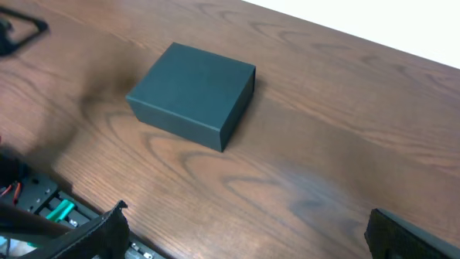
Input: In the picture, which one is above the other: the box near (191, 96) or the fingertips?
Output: the box near (191, 96)
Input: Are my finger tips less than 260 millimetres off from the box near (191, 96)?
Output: nope
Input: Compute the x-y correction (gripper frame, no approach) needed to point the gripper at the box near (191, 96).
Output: left 106 millimetres, then down 56 millimetres
